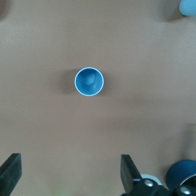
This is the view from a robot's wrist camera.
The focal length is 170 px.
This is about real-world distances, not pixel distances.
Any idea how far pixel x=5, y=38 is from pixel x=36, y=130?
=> approx 32.1 centimetres
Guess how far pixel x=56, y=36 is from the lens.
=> That's 51.6 centimetres.
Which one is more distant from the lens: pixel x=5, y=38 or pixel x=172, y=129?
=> Pixel x=172, y=129 is the farther one.
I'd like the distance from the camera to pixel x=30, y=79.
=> Its depth is about 54.0 centimetres.
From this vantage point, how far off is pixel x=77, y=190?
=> The depth is 66.9 centimetres.
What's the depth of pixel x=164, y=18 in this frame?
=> Depth: 54.0 centimetres.
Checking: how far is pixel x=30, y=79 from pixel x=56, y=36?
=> Roughly 16.1 centimetres.
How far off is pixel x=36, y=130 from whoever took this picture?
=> Maybe 58.7 centimetres.
